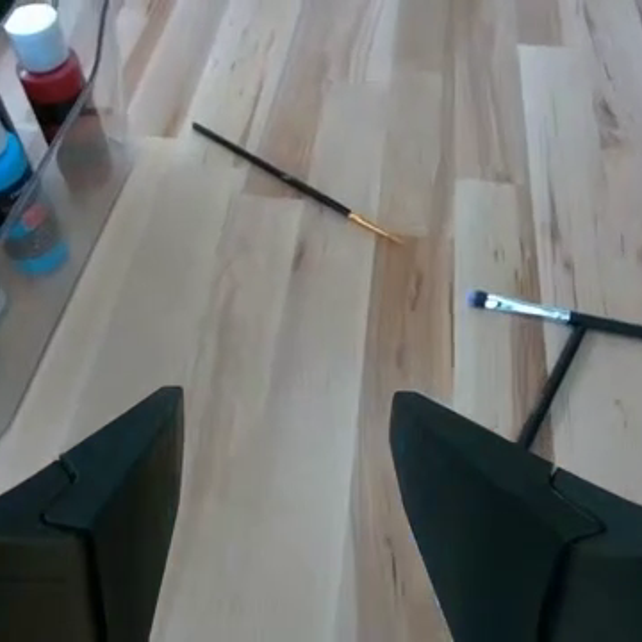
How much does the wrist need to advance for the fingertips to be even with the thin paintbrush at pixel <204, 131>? 12.1 inches
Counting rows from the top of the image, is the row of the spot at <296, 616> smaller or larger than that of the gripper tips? larger
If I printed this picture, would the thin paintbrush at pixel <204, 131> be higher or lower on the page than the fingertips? higher
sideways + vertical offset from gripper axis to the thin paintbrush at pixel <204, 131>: left 1.4 inches, then up 1.8 inches
